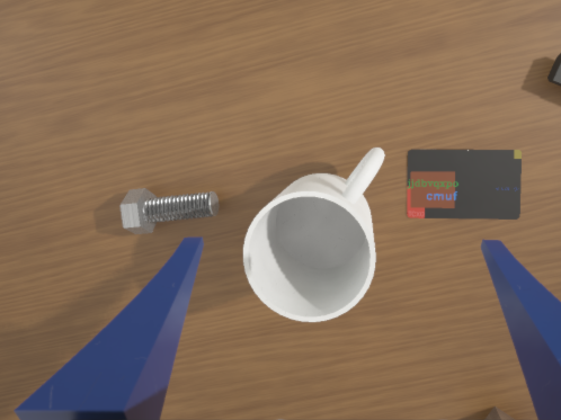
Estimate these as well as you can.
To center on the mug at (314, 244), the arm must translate left.
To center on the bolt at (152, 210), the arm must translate left.
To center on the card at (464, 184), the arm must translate right.
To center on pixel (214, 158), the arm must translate left.
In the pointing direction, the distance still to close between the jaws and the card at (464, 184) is 15.1 cm.
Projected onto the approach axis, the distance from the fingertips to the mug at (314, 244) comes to 13.4 cm.
